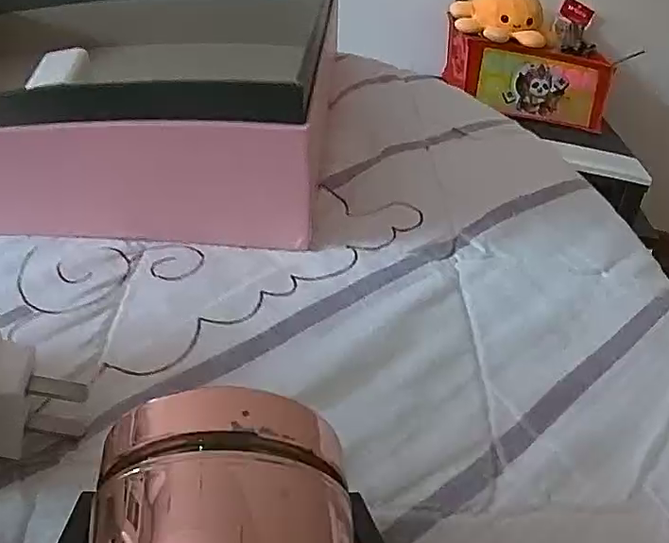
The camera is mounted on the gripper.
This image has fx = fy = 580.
How far away from the viewer does the point at (161, 466) sit (cm)? Format: JSON
Answer: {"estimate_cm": 8}
Which object has the greater depth, the point at (349, 1) or the point at (47, 168)? Format: JSON
Answer: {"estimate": "point at (349, 1)"}
Depth estimate for the point at (452, 144), please. In cm, please. Format: JSON
Answer: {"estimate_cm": 27}
Now find how far the point at (161, 466) is from the point at (13, 64). In cm, please. Format: JSON
Answer: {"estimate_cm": 38}
Estimate the real-world distance between the point at (47, 168) and the point at (313, 159). In cm, please. Format: JSON
Answer: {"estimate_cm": 9}
Note to self: check how much farther the point at (13, 64) is from the camera than the point at (313, 159). In cm, please. Format: JSON
Answer: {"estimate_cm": 16}
Camera-to-point at (550, 296) range (cm)? Format: JSON
Answer: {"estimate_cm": 18}
